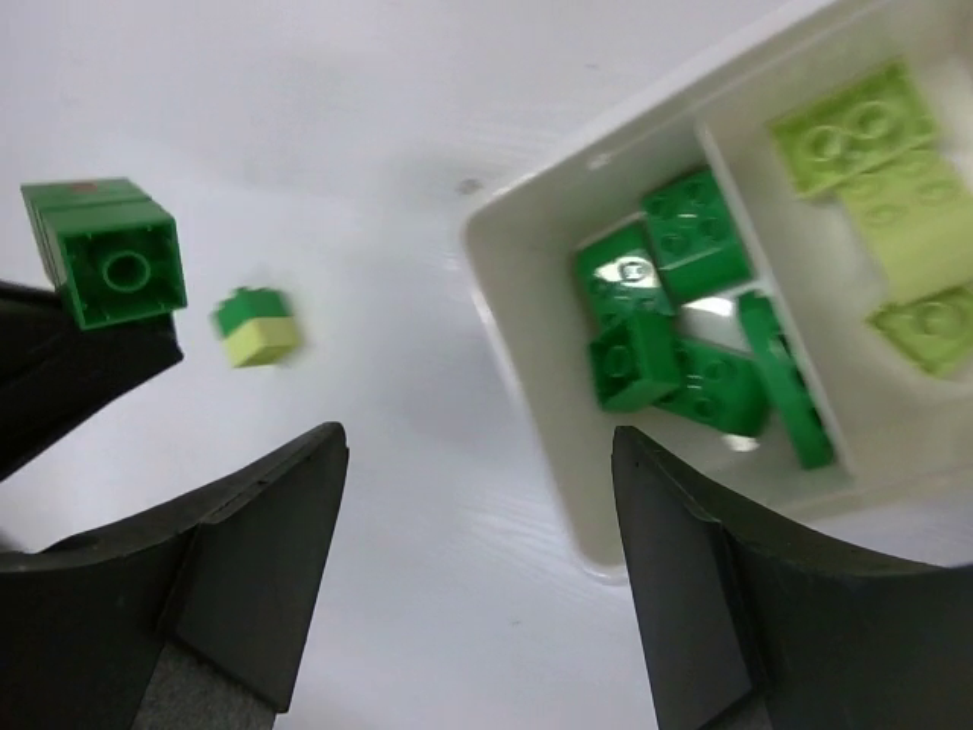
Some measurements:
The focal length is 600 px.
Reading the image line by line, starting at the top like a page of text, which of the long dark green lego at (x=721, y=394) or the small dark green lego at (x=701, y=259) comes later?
The long dark green lego.
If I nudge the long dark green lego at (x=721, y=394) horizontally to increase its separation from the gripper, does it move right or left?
Right.
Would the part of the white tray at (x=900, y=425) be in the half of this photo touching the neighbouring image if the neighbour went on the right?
Yes.
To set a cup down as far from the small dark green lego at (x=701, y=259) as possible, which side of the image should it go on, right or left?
Left.
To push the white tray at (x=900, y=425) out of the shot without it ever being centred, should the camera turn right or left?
Left.
